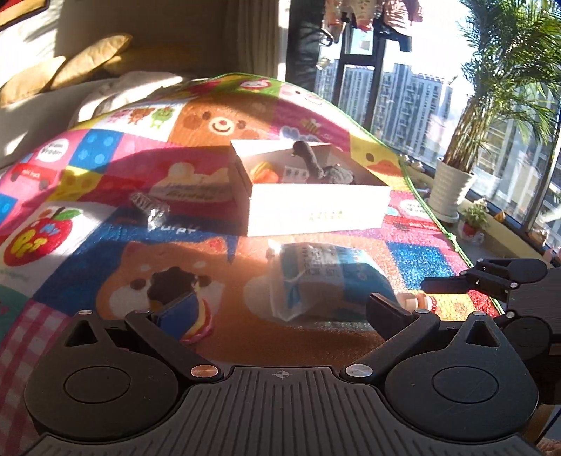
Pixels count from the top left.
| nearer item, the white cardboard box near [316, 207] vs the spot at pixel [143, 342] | The spot at pixel [143, 342] |
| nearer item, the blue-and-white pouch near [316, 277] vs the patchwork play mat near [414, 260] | The blue-and-white pouch |
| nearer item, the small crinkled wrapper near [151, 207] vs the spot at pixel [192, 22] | The small crinkled wrapper near [151, 207] |
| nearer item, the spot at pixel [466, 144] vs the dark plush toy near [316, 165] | The dark plush toy near [316, 165] |
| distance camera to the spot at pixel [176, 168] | 0.444 metres |
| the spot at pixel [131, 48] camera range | 0.778 metres |
